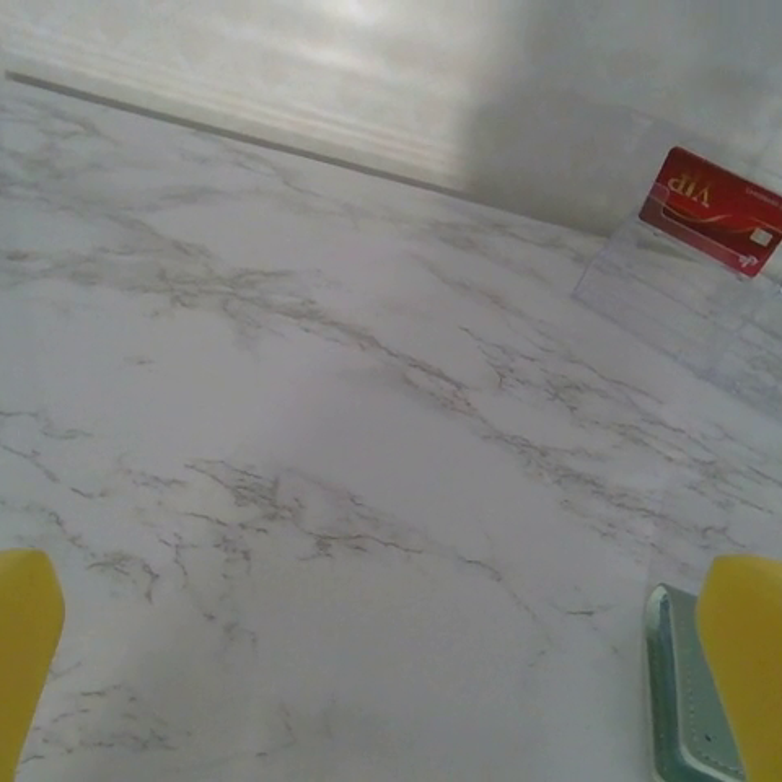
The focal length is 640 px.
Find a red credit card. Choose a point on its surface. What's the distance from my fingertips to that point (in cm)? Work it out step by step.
Where the fingertips would meet: pixel (379, 587), depth ≈ 9.5 cm
Red credit card: pixel (717, 212), depth ≈ 40.5 cm
Ahead = object depth − fingertip depth = 40.5 − 9.5 = 31.0 cm
Right of the fingertips ≈ 22.0 cm
Down from the fingertips ≈ -14.2 cm
Straight-line distance = √(ahead² + right² + down²) = √(31.0² + 22.0² + (-14.2)²) = 40.6 cm
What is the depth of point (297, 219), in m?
0.431
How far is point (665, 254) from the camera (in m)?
0.445
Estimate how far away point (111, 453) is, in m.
0.254
